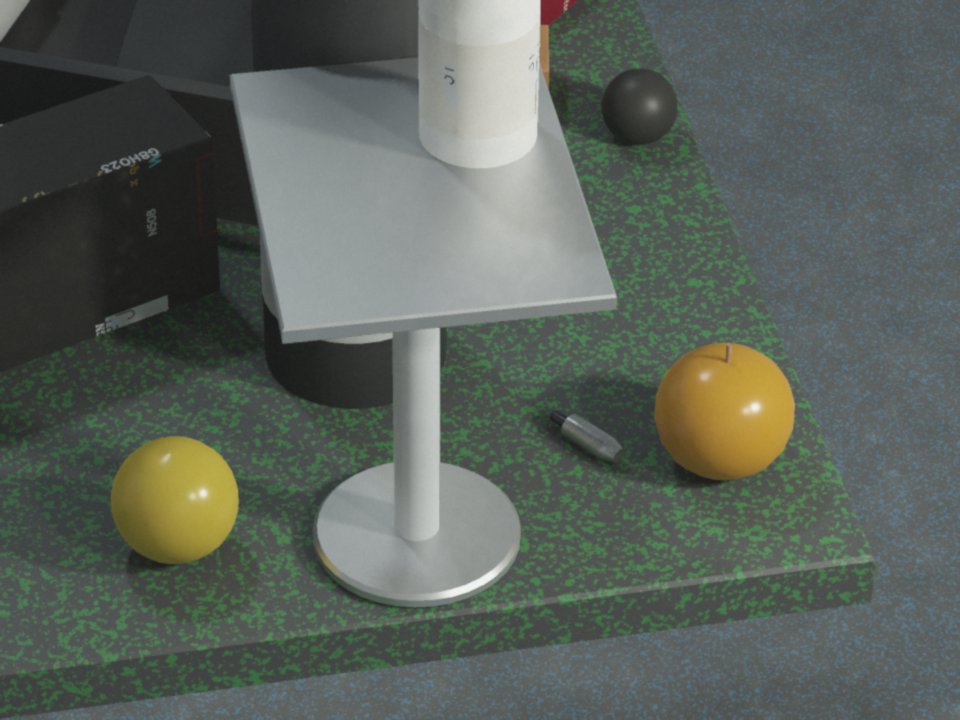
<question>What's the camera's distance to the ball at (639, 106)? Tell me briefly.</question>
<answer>About 175cm.</answer>
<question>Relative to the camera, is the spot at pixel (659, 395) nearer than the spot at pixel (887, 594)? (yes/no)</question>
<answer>Yes.</answer>
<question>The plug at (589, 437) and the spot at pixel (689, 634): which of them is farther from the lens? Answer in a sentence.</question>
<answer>The spot at pixel (689, 634) is the more distant one.</answer>
